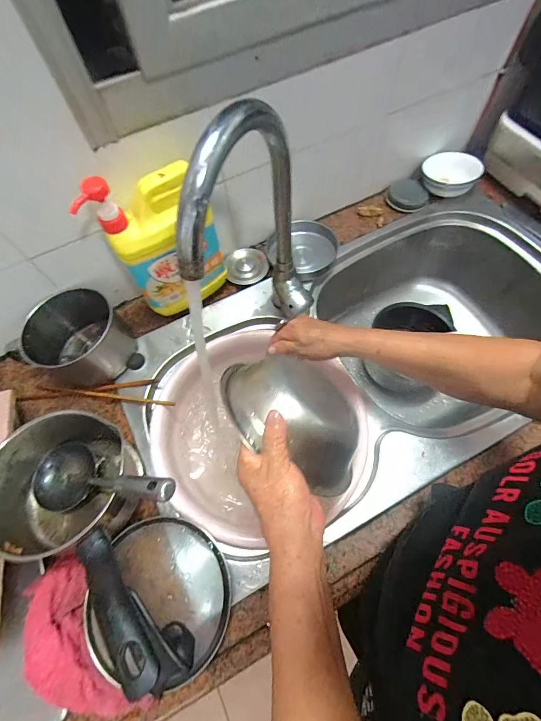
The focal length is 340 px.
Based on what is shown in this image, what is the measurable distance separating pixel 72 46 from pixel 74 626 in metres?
0.625

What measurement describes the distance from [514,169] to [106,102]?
31.28 inches

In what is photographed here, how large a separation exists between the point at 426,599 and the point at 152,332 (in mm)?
533

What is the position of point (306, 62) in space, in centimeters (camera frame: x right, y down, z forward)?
(6.0, -50.1, 56.6)

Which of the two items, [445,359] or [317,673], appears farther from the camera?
[445,359]

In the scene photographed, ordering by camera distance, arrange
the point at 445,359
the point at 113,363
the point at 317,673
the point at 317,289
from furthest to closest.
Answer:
the point at 317,289 > the point at 113,363 > the point at 445,359 > the point at 317,673

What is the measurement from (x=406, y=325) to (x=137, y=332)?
540 mm

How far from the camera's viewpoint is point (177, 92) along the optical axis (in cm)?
44.5

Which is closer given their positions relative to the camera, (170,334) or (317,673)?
(317,673)

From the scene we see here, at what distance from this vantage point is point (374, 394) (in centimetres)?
72.1

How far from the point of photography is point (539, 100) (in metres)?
0.651

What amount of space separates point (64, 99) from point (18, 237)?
19.0 centimetres

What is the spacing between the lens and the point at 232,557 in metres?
0.444

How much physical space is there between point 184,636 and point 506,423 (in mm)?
499

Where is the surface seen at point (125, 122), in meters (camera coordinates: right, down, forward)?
(-0.178, -0.292, 0.414)

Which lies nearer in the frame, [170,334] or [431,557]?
[431,557]

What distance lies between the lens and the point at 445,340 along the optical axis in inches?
15.12

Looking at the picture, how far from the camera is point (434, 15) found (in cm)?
59.5

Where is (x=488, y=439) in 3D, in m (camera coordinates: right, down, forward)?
(0.314, 0.114, 0.486)

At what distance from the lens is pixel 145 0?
33.3cm

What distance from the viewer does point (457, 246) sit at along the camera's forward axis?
74.5 centimetres

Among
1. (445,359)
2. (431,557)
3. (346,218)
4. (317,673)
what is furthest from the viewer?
(346,218)

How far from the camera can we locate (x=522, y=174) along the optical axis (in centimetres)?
73.4
